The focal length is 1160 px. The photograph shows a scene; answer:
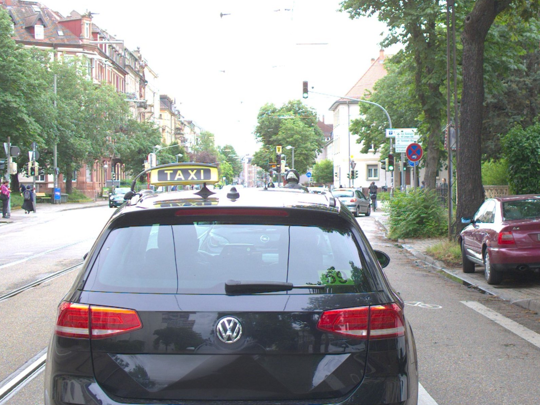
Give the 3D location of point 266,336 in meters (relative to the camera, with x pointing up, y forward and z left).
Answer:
(-0.56, 4.85, 0.02)

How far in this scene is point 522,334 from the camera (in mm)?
12435

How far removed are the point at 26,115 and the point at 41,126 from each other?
1175 millimetres

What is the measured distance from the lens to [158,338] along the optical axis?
15.8ft

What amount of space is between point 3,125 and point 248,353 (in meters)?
73.2

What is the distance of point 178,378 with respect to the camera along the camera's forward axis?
4913 mm

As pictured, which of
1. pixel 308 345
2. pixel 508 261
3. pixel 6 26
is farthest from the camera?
pixel 6 26

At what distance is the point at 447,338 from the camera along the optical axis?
1181cm

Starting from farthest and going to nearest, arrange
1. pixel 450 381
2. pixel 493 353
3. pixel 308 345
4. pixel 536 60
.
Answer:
pixel 536 60, pixel 493 353, pixel 450 381, pixel 308 345

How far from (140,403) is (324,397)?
30.6 inches

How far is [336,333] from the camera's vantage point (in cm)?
490

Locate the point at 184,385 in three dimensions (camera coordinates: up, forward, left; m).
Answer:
(-0.76, 4.87, 0.36)

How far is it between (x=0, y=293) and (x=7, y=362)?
21.4 ft

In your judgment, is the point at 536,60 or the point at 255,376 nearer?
the point at 255,376

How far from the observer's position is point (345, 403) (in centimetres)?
492

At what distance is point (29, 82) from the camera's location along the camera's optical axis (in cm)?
7736

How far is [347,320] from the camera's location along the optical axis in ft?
16.2

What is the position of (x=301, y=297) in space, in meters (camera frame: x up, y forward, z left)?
(-0.40, 4.90, -0.13)

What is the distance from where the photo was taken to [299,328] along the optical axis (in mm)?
4839

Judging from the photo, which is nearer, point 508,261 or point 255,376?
point 255,376

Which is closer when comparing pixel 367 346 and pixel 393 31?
pixel 367 346

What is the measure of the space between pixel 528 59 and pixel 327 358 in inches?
1238

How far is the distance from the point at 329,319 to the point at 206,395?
0.62 m
